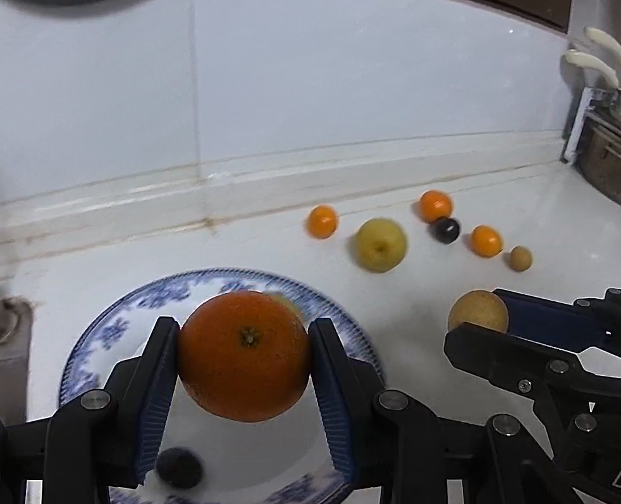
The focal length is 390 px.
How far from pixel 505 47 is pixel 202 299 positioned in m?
0.518

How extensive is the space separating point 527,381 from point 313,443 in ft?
0.487

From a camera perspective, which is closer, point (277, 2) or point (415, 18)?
point (277, 2)

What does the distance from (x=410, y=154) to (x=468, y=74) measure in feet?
0.463

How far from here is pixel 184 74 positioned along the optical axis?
0.301m

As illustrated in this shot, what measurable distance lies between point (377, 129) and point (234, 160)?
0.176m

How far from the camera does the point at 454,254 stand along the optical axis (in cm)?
39.6

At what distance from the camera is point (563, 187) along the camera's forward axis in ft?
1.895

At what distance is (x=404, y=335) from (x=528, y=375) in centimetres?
19.5

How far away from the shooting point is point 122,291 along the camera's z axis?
1.002 feet

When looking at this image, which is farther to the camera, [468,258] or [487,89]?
[487,89]

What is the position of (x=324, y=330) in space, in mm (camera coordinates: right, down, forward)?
(4, 23, 113)

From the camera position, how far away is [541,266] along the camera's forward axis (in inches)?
15.60

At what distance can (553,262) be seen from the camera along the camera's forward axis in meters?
0.406

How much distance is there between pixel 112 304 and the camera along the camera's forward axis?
27.4cm

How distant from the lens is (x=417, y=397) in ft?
0.856

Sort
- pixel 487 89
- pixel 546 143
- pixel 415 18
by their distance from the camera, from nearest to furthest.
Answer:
pixel 415 18 < pixel 487 89 < pixel 546 143

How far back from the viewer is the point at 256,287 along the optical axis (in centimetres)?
31.4

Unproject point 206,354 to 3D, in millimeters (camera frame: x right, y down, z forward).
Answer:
(-28, 28, 101)

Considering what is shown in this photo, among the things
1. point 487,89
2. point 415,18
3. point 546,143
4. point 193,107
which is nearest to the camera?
point 193,107

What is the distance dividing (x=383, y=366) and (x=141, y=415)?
23.3 cm

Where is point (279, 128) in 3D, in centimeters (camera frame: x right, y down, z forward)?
(-2.9, -12.5, 38.0)
